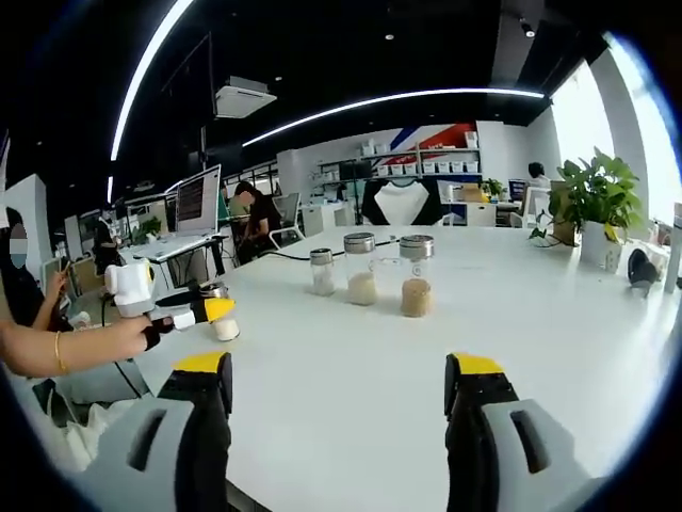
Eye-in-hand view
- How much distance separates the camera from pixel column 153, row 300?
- approximately 0.230 m
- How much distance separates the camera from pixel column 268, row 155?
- approximately 5.344 m
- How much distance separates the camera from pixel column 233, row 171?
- approximately 1.782 m
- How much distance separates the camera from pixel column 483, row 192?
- approximately 2.487 m
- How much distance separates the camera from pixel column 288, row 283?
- approximately 0.531 m
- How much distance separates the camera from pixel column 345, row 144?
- approximately 5.100 m
